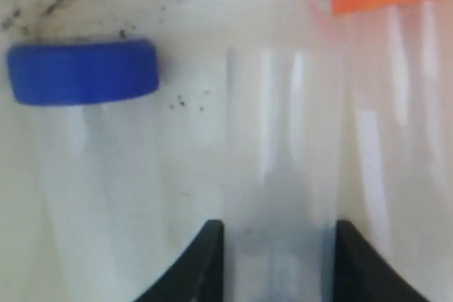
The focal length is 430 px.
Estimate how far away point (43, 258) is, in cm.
13.6
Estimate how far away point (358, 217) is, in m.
0.13
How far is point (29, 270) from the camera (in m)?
0.14
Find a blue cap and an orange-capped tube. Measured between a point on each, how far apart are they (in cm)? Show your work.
Blue cap: at (55, 75), depth ~ 10.0 cm
Orange-capped tube: at (418, 228), depth ~ 13.3 cm
Offset across the image ~ 10.3 cm
Depth offset = 13.3 - 10.0 = 3.3 cm
Total distance = sqrt(offset across the image**2 + depth offset**2) = sqrt(10.3**2 + 3.3**2) = 10.8 cm
